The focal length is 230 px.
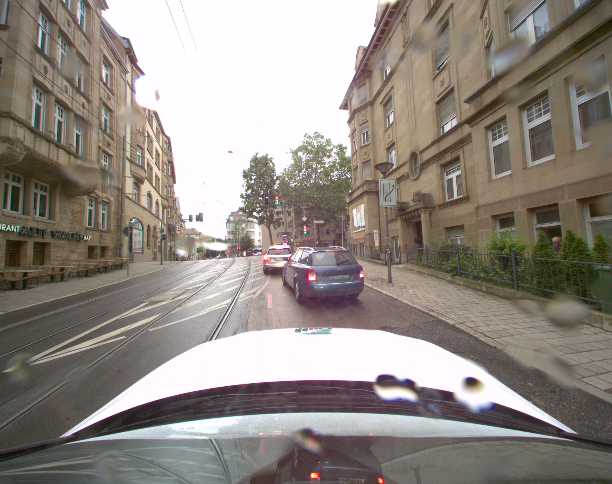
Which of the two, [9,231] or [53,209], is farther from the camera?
[53,209]

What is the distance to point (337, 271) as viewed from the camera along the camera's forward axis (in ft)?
18.2

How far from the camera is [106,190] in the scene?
54.3 ft

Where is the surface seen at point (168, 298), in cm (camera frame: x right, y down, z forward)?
(-428, 173, 691)

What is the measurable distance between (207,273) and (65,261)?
7629mm

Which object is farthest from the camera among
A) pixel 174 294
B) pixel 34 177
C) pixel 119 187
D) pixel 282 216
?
pixel 282 216

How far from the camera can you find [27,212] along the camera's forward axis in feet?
34.8

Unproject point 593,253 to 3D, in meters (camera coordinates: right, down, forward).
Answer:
(5.89, 0.26, 4.75)

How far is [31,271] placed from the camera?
33.3 feet

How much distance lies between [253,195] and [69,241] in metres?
39.7

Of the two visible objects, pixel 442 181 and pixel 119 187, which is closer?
pixel 442 181

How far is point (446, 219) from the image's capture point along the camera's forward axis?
37.3ft

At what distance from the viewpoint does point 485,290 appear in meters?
6.32

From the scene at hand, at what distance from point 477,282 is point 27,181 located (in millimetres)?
18906

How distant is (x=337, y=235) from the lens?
194 ft

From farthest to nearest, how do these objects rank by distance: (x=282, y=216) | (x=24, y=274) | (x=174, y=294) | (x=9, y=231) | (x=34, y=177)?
1. (x=282, y=216)
2. (x=34, y=177)
3. (x=24, y=274)
4. (x=9, y=231)
5. (x=174, y=294)

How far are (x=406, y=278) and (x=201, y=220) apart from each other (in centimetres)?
3086

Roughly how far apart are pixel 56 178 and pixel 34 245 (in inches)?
149

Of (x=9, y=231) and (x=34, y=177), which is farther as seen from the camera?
(x=34, y=177)

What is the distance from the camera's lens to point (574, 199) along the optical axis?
5.84 metres

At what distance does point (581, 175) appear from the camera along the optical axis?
225 inches

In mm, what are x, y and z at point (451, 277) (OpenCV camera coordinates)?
(4871, 1255, 7904)

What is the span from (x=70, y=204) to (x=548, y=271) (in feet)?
67.4
